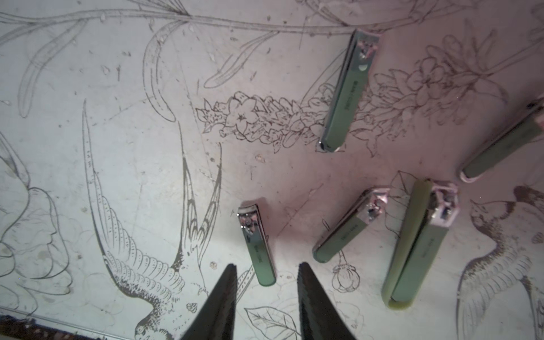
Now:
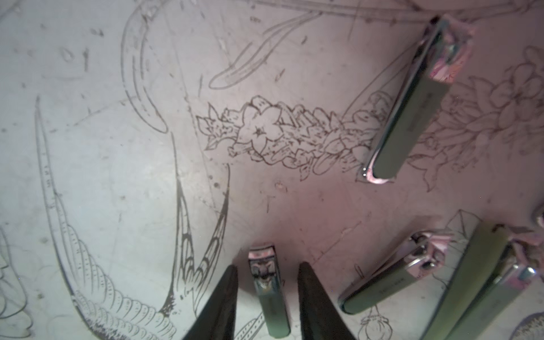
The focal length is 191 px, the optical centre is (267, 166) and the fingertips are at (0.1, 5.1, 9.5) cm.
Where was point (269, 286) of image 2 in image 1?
[254, 234]
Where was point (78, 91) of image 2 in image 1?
[113, 95]
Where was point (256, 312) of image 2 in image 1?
[247, 264]
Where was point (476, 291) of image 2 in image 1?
[415, 233]
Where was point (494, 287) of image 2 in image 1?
[426, 227]
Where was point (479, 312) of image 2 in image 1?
[420, 251]
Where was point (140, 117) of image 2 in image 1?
[156, 111]
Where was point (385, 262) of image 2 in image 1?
[344, 215]
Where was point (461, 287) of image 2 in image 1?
[406, 233]
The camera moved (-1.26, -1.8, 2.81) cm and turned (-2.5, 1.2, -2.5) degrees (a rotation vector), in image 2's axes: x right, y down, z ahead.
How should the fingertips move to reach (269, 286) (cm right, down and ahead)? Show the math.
Match in image 1: (254, 234)
Lens distortion: small
With the camera's turn undone = (254, 234) rotated by (2.5, -1.2, 2.5) degrees = (247, 224)
Disparity in y = 224 - 286 = -62 px
Pixels from centre = 224 - 166 = 58 px
Depth = (focal length * move down - pixels from centre * move ahead) / disparity = (191 * (-1.8) - 58 * 2.81) / (-62) = (-343.8 - 162.98) / (-62) = -506.78 / (-62) = 8.2 cm
Right of the camera: about 0.1 cm
Down from the camera: about 4.8 cm
From the fingertips = (right, down, depth) - fingertips = (0.1, 4.8, 8.2) - (0.1, 5.1, 9.5) = (0.0, -0.3, -1.3) cm
Is that point where the fingertips would close? yes
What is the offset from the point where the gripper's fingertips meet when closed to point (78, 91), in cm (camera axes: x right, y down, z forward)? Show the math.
Match in image 1: (113, 95)
Lens distortion: small
With the camera's turn undone = (113, 95) rotated by (2.5, -1.2, 2.5) degrees = (107, 77)
Disparity in x = 107 - 78 = 29 px
Pixels from centre = 107 - 267 = -160 px
Depth = (focal length * move right - pixels from centre * move ahead) / disparity = (191 * (-1.26) - (-160) * 2.81) / 29 = (-240.66 - (-449.6)) / 29 = 208.94 / 29 = 7.2 cm
Right of the camera: about -7.2 cm
Down from the camera: about -2.6 cm
From the fingertips = (right, down, depth) - fingertips = (-7.2, -2.6, 7.2) - (0.1, 5.1, 9.5) = (-7.3, -7.7, -2.3) cm
Is that point where the fingertips would close? no
